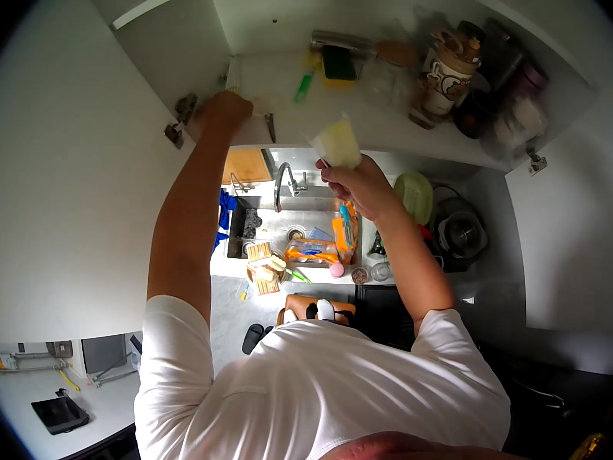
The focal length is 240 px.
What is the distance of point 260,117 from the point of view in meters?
0.450

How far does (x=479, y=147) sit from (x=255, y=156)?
0.934m

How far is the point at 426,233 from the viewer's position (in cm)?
97.0

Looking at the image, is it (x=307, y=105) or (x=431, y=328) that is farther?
(x=307, y=105)

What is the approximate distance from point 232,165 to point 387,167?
776 mm

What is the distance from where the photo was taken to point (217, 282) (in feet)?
5.806

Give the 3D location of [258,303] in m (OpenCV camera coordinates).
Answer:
(-0.418, 0.639, 1.965)

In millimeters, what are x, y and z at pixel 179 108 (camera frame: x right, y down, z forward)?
(-236, -223, 347)

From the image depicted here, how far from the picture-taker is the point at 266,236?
1472 mm

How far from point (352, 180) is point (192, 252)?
24.3 cm

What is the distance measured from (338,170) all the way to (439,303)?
298mm

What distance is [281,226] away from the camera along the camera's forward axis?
1.485 m

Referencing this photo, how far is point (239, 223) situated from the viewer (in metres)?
1.414

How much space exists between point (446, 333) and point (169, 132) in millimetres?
567

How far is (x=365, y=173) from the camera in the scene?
13.80 inches

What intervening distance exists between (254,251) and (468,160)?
99.1 cm

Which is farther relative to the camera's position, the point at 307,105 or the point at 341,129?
the point at 307,105

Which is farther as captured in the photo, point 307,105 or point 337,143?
point 307,105

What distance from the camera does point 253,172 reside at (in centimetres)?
120.9

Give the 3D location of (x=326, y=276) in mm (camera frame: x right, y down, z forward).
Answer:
(103, 238, 1190)

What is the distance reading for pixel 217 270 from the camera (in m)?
1.172
